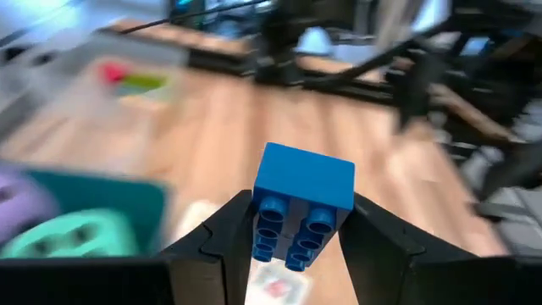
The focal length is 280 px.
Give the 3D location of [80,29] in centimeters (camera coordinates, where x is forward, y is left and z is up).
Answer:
(46.6, 33.0, 21.6)

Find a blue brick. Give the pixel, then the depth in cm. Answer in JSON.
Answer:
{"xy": [302, 206], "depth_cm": 8.9}

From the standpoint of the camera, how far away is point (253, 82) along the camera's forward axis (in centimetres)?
59.5

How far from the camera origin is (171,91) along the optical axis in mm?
425

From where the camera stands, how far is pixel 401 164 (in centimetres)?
50.0

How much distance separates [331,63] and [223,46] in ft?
0.93

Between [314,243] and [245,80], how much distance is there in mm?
534

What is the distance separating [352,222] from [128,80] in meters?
0.49

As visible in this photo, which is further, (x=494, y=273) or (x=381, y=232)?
(x=381, y=232)

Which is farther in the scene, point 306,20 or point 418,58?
point 306,20

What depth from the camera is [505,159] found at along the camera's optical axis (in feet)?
0.76

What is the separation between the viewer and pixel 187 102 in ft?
1.64

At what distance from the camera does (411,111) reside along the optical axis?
0.779 ft

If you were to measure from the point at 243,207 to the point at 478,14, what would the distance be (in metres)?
0.34

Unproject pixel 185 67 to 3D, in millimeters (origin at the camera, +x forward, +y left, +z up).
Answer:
(583, 187, 187)

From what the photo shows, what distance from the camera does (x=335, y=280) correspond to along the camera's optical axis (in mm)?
319

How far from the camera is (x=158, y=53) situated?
1.565 feet
